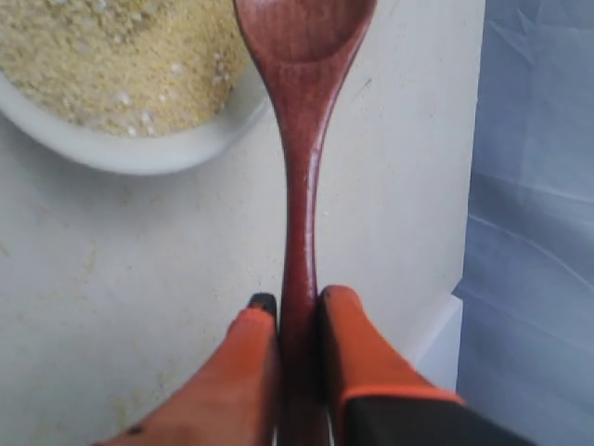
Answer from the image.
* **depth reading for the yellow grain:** 6.3 inches.
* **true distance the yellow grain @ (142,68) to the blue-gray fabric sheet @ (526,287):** 31.2 inches.
